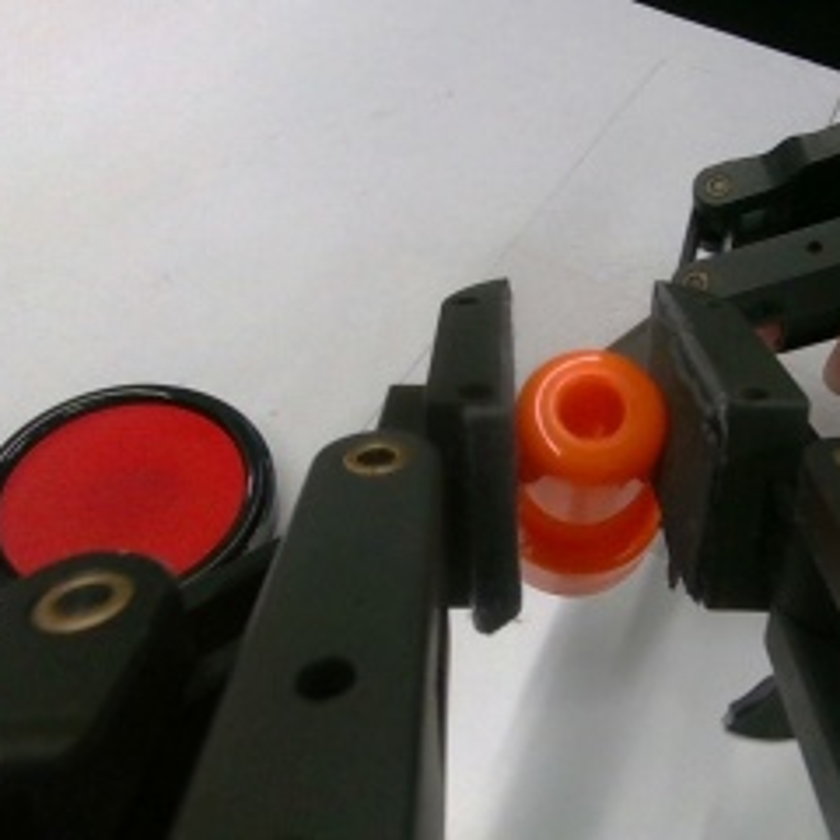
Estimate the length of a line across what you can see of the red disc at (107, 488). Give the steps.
Physical span ≈ 5.4 cm
Opposite edges: (5, 486), (243, 491)
Apparent span = √((243 - 5)² + (491 - 486)²) = 238 px
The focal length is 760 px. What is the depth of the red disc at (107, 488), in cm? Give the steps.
Depth = focal length × physical span / apparent span = 760 × 5.4 / 238 = 17.2 cm
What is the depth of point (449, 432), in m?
0.08
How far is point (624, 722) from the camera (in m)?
0.18
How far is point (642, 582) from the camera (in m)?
0.20
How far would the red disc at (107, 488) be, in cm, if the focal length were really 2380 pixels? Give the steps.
Depth = focal length × physical span / apparent span = 2380 × 5.4 / 238 = 54.0 cm
